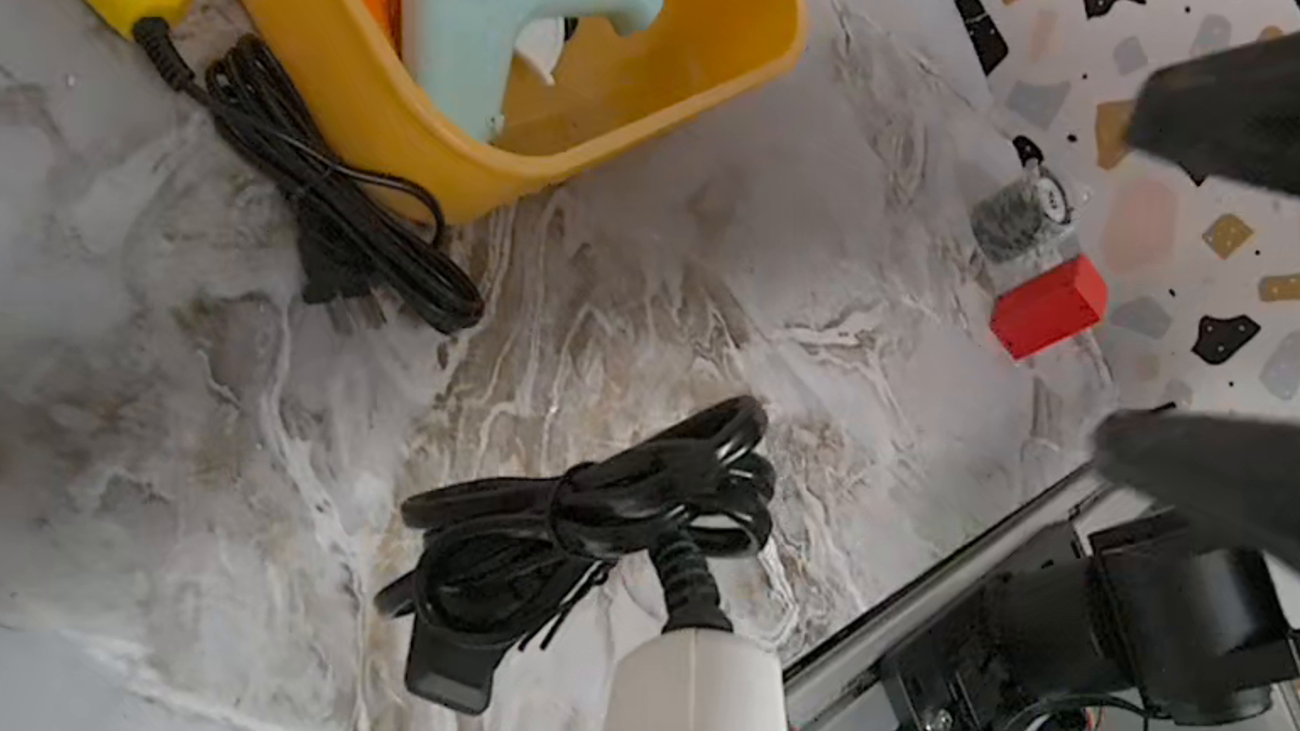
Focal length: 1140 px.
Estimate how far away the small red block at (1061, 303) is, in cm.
61.2
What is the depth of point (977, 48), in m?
0.83
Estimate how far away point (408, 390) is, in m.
0.40
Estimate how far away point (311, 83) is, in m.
0.38
